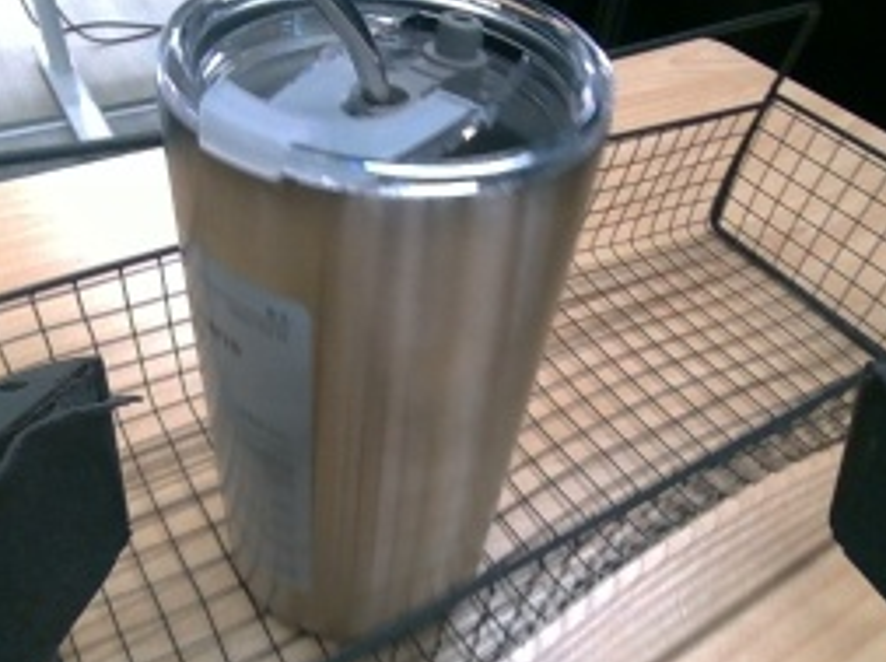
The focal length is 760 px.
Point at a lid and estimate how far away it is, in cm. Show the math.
Pixel: (499, 75)
Edges: (162, 87), (611, 87)
Size in the image = 611 - 162 = 449 px
Physical size: about 8.5 cm
Distance = focal length * physical size / size in the image = 760 * 8.5 / 449 = 14.4 cm
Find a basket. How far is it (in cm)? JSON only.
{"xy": [782, 264], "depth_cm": 39.8}
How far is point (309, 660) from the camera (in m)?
0.233
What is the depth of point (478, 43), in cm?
16.3
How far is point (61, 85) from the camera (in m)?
1.630
